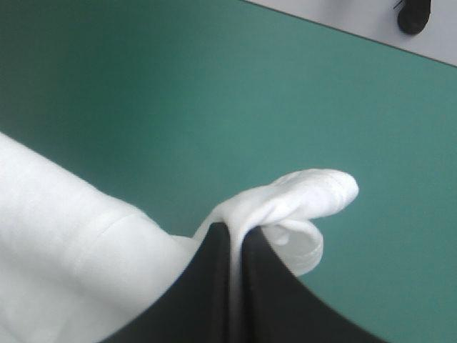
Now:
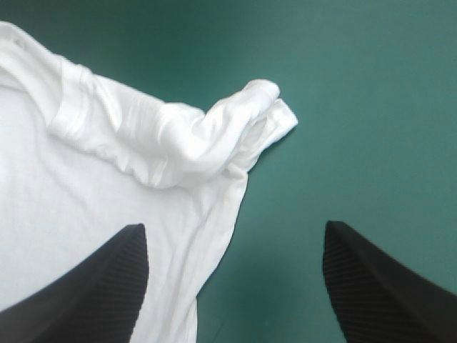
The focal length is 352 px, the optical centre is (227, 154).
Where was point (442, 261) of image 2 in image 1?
out of view
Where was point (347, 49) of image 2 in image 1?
[336, 116]
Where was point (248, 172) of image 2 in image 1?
hidden
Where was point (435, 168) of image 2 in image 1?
[442, 267]
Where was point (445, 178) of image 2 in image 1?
[453, 279]
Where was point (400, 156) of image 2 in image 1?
[404, 251]
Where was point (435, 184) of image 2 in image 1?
[444, 287]
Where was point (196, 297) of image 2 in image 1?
out of view
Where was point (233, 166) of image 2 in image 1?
hidden
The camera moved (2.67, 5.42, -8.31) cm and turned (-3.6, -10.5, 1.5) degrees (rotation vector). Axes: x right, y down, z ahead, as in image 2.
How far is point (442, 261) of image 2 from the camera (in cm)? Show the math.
In image 1: out of view, so can't triangulate
Depth by eye ≈ 31.0 cm
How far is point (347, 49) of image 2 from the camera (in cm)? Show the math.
In image 1: (336, 116)
Lens distortion: small
Without the rotation = (336, 116) rotated by (3.6, 10.5, -1.5) degrees = (412, 85)
Parallax in x = 412 - 347 = 65 px
Pixels from centre = 412 - 227 = 185 px
Depth = (focal length · move right - pixels from centre · move ahead) / parallax = (352 · 2.67 - 185 · (-8.31)) / 65 = (939.84 - (-1537.35)) / 65 = 2477.19 / 65 = 38.1 cm
